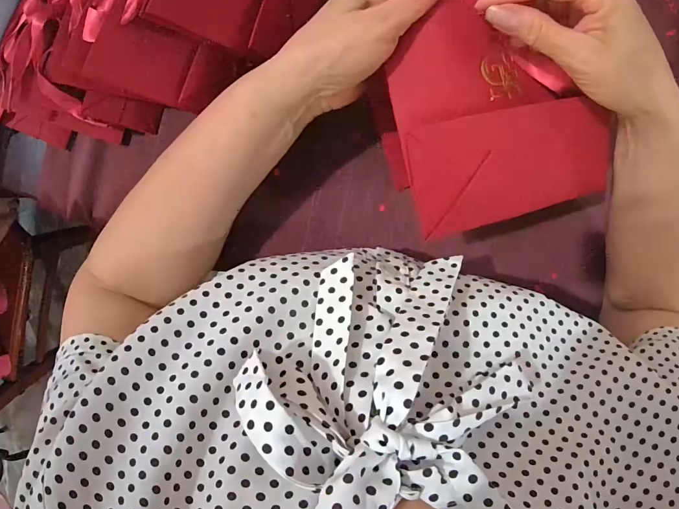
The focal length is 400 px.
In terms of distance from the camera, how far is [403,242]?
29.9cm

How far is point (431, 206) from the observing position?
0.739 feet

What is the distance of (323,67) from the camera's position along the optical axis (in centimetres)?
18.8

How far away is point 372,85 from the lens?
8.63 inches

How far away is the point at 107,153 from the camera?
27.8 cm

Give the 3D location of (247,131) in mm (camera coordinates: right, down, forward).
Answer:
(-54, -68, 214)

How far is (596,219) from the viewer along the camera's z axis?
30.7 cm

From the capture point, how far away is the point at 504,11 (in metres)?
0.165

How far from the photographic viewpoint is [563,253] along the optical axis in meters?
0.307

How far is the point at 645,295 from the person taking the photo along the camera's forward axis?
24.1 cm

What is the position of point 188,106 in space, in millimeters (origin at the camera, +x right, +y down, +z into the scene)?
(-104, -93, 236)
